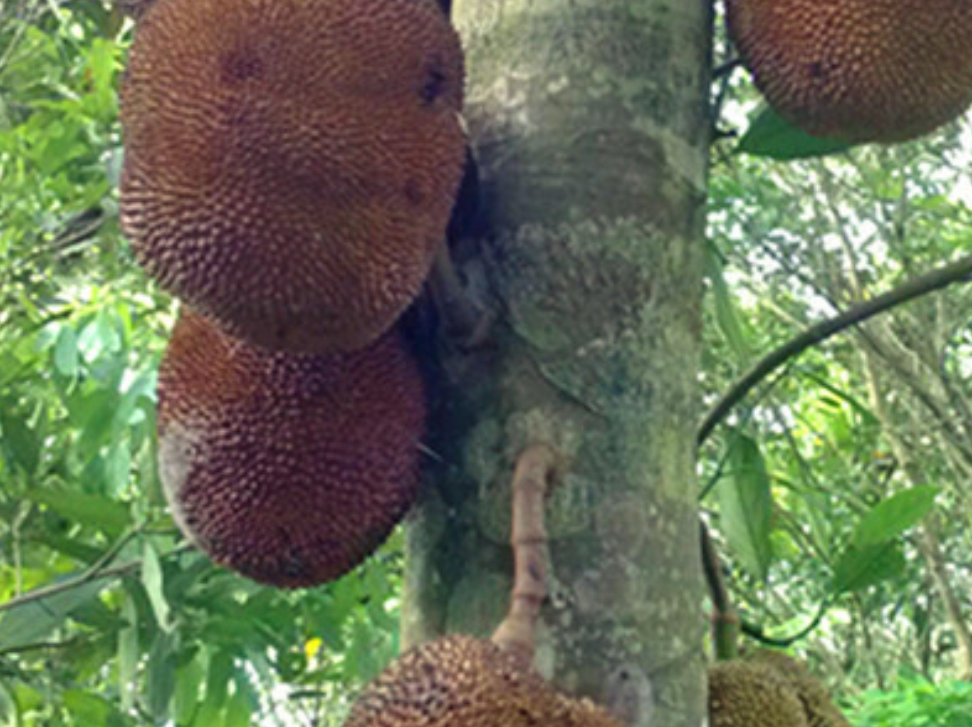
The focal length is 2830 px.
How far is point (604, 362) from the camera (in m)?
1.644
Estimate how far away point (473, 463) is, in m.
1.648
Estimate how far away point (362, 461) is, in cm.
168.7
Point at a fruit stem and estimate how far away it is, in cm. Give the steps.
Position in the image: (528, 550)
Opposite edges: (520, 654), (537, 441)
Span in pixels = √((537 - 520)² + (654 - 441)²) = 214 px
Actual span ≈ 11.7 cm
Depth = focal length × actual span / span in pixels = 2830 × 11.7 / 214 = 154.7 cm
